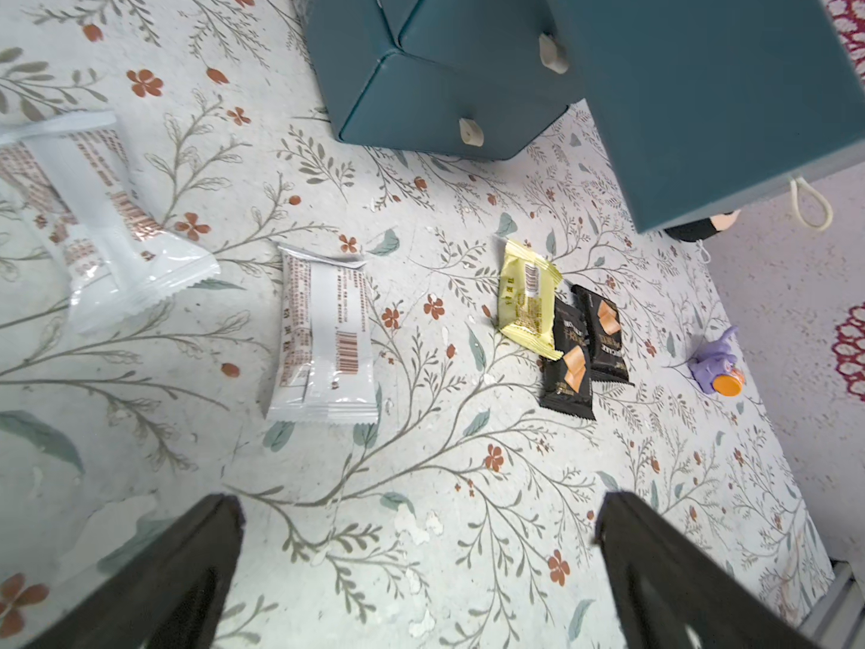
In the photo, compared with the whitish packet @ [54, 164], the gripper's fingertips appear lower.
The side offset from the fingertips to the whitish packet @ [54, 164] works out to 14.5 cm left.
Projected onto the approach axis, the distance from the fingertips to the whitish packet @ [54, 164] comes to 9.6 cm.
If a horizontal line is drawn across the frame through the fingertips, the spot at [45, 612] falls below it.
